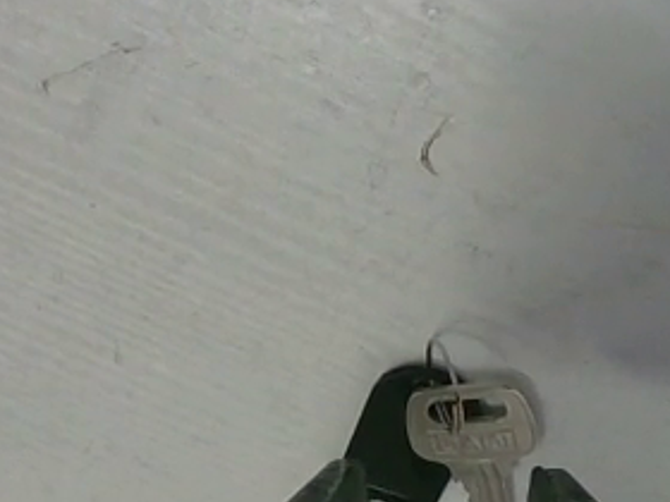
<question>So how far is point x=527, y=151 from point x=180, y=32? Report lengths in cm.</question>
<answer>5.6 cm</answer>
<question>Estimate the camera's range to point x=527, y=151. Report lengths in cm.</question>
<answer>14.6 cm</answer>
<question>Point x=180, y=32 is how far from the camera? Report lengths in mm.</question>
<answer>154 mm</answer>
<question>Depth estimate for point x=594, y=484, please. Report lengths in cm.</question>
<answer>18.0 cm</answer>
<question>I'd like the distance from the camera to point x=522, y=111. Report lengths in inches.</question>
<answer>5.6 in</answer>
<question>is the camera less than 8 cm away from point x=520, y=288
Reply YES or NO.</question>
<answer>NO</answer>
